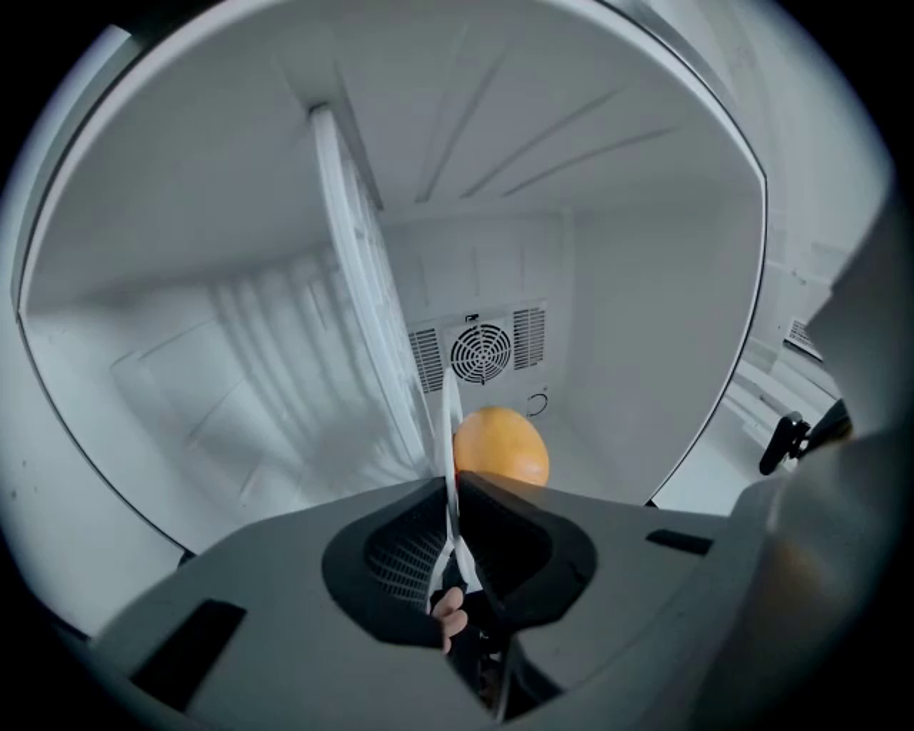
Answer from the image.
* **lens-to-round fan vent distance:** 26.1 cm
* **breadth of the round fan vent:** 7.4 cm
